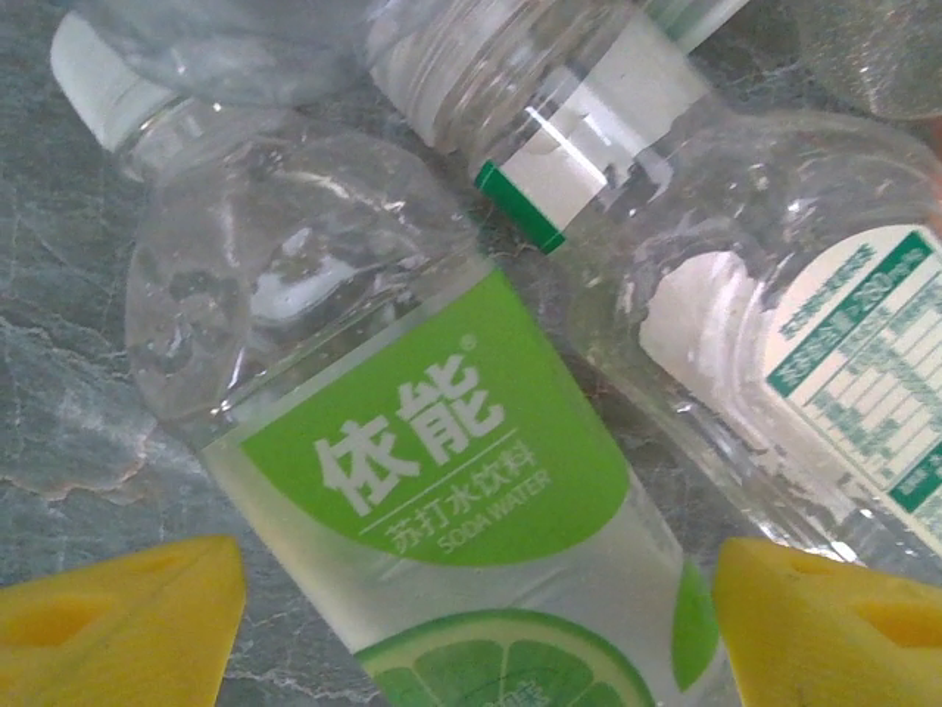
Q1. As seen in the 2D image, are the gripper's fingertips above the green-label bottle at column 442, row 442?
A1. nope

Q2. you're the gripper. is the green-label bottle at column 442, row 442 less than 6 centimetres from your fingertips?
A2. yep

